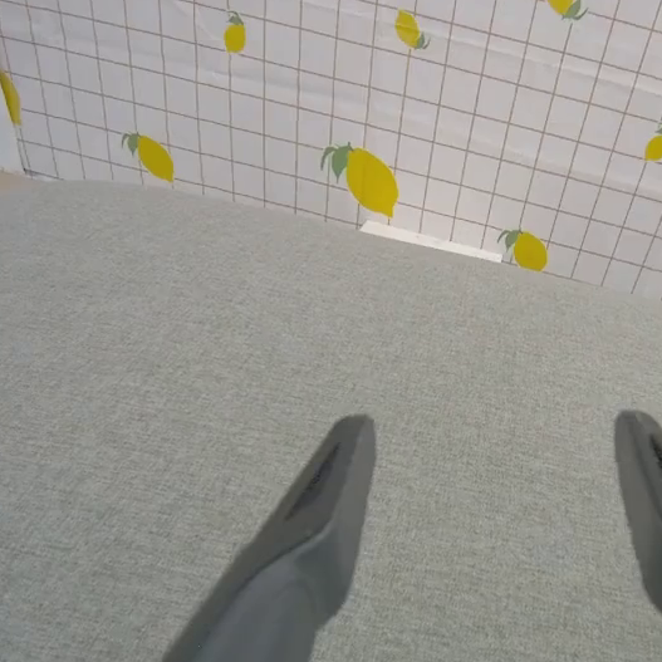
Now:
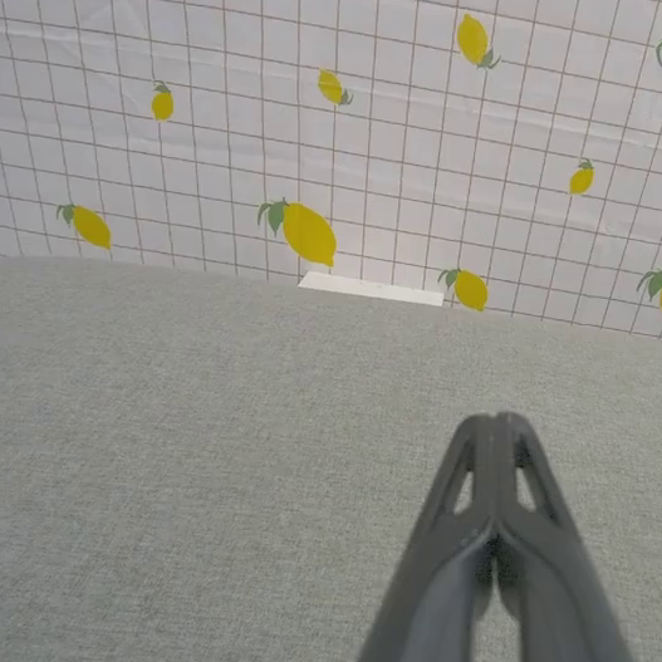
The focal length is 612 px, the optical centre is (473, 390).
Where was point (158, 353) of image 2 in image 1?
[239, 291]
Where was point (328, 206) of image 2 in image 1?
[393, 154]
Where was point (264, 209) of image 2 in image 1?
[328, 152]
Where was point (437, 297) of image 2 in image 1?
[496, 257]
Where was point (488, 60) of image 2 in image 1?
[574, 11]
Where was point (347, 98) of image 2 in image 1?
[423, 42]
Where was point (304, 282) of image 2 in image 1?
[366, 230]
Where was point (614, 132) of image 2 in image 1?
out of view
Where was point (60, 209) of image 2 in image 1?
[126, 137]
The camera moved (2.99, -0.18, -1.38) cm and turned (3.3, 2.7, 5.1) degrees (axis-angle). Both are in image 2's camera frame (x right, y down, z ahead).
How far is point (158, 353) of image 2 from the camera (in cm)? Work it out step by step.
In image 1: (239, 291)
Lens distortion: small
Without the rotation = (239, 291) rotated by (-3.3, -2.7, -5.1) degrees = (201, 348)
Disparity in x = 201 − 158 = 43 px
Pixels from centre = 201 − 473 = -272 px
Depth = (focal length × move right − pixels from centre × move ahead) ÷ disparity = (612 × 2.99 − (-272) × (-1.38)) ÷ 43 = (1829.88 − 375.36) ÷ 43 = 1454.52 ÷ 43 = 33.8 cm
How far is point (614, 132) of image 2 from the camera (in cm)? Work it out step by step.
In image 1: out of view, so can't triangulate
Depth ≈ 82.2 cm
